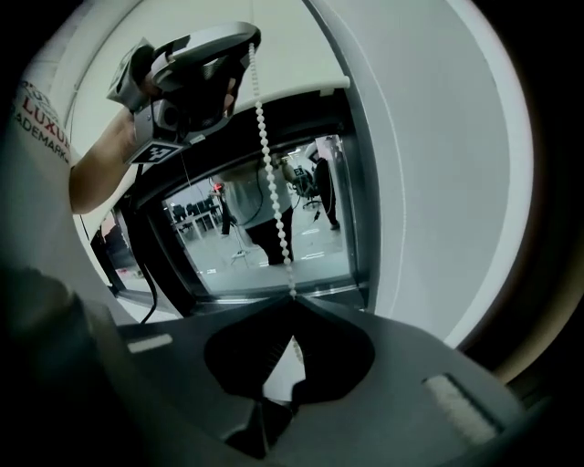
what is distance of the spot at [193, 138] to the camera
117 mm
Work out how far the spot at [188, 135] is from the spot at [193, 138].
8 mm
How far back from the lens is the spot at [188, 135]?
109 mm
